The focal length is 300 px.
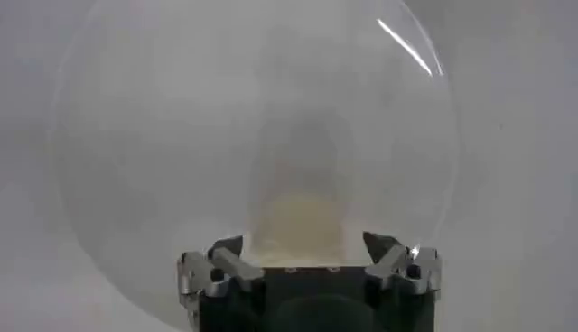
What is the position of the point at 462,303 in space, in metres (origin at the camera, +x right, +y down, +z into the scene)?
(0.168, 0.131, 0.285)

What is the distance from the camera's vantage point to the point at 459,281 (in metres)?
0.284

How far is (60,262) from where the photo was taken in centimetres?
21.8

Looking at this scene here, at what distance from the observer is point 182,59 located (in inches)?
8.81

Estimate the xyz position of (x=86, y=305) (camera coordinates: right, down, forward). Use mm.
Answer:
(-156, 103, 221)

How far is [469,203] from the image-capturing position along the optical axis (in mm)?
283

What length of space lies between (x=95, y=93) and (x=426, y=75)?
0.262 metres

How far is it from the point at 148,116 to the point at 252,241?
0.126 metres

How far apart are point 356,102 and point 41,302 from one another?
28.9 centimetres

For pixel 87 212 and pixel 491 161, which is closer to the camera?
pixel 87 212

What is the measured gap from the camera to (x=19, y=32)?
210 millimetres

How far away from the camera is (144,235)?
22.4 centimetres

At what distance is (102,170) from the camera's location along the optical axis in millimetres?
214

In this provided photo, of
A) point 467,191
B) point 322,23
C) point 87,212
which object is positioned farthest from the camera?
point 467,191

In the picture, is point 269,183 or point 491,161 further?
point 491,161

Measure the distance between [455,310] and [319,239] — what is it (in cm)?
16.1

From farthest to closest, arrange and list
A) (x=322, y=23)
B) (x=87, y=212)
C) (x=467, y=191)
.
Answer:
(x=467, y=191)
(x=322, y=23)
(x=87, y=212)

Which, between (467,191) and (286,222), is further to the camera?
(467,191)

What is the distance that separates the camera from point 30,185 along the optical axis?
0.700 ft

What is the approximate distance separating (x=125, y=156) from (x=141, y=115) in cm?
3.3

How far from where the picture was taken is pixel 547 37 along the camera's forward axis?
0.296 meters

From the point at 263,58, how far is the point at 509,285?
1.072 feet

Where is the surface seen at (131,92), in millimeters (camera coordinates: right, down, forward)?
(-118, -57, 216)
